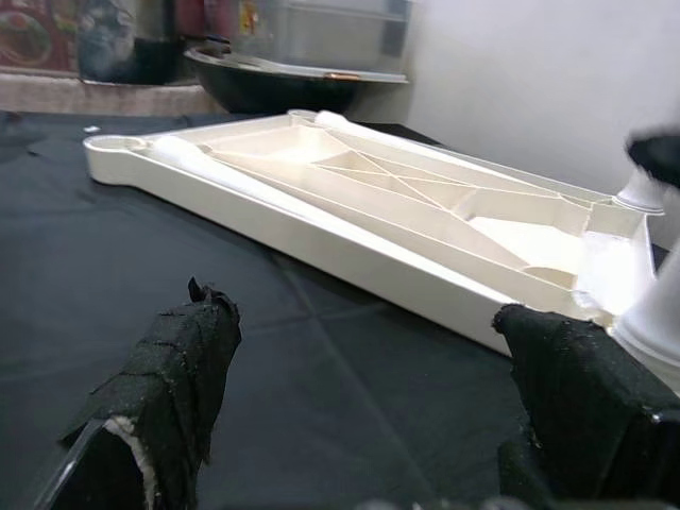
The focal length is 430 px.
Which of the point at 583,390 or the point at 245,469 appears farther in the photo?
the point at 245,469

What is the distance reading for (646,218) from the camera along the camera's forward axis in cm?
44.1

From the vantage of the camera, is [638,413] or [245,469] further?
[245,469]

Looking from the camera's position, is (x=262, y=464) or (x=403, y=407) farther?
(x=403, y=407)

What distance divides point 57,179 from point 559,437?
1.536ft

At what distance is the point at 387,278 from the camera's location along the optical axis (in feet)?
0.973

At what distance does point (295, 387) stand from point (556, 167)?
1.793ft

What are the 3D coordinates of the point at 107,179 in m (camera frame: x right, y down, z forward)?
(-0.227, -0.074, 0.412)

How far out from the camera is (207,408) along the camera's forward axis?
0.273 ft

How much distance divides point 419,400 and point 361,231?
13.6cm

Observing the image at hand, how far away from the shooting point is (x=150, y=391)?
64mm

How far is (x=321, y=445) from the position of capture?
19.5 cm

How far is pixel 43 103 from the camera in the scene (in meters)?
0.815

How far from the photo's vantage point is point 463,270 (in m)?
0.298

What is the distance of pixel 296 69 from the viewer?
68.7 cm

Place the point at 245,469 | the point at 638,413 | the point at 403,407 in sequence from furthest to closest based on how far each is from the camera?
the point at 403,407
the point at 245,469
the point at 638,413

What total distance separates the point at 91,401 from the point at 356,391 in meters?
0.178

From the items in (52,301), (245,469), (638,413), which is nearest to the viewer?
(638,413)

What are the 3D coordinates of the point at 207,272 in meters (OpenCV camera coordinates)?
(-0.097, 0.011, 0.307)

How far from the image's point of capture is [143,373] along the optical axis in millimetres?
68

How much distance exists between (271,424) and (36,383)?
112 millimetres

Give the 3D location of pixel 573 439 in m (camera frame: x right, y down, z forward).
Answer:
(0.040, 0.032, 0.075)

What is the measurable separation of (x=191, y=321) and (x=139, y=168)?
0.373 m
